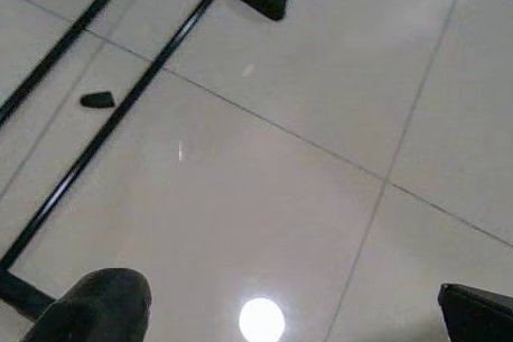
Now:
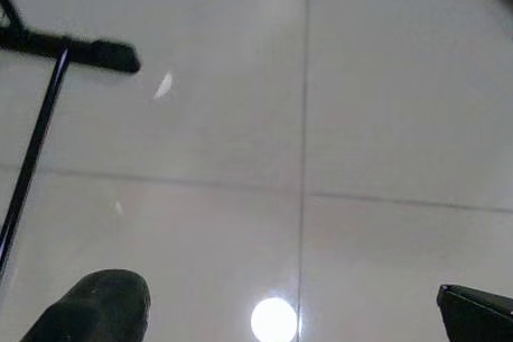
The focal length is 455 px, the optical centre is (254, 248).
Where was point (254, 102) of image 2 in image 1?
[372, 88]
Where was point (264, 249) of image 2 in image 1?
[338, 216]
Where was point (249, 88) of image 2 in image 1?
[371, 73]
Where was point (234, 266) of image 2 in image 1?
[307, 220]
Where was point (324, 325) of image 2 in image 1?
[367, 302]
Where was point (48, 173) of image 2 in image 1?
[173, 75]
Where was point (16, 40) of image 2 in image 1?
out of view
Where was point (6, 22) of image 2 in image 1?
out of view
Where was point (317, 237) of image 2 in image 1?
[387, 224]
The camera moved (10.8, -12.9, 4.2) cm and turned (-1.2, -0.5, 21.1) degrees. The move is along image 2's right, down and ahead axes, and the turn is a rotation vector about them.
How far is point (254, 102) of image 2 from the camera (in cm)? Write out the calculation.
Match in image 1: (372, 88)
Lens distortion: small
Without the rotation = (372, 88) rotated by (1.2, 0.5, -21.1) degrees = (309, 44)
Disparity in y = 44 − 102 = -58 px
Pixels from centre = 44 − 248 = -204 px
Depth = (focal length × move down − pixels from centre × move ahead) ÷ disparity = (455 × (-12.9) − (-204) × 4.2) ÷ (-58) = (-5869.5 − (-856.8)) ÷ (-58) = -5012.7 ÷ (-58) = 86.4 cm
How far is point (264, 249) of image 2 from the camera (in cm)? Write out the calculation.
Match in image 1: (338, 216)
Lens distortion: small
Without the rotation = (338, 216) rotated by (1.2, 0.5, -21.1) degrees = (323, 178)
Disparity in y = 178 − 249 = -71 px
Pixels from centre = 178 − 248 = -70 px
Depth = (focal length × move down − pixels from centre × move ahead) ÷ disparity = (455 × (-12.9) − (-70) × 4.2) ÷ (-71) = (-5869.5 − (-294)) ÷ (-71) = -5575.5 ÷ (-71) = 78.5 cm
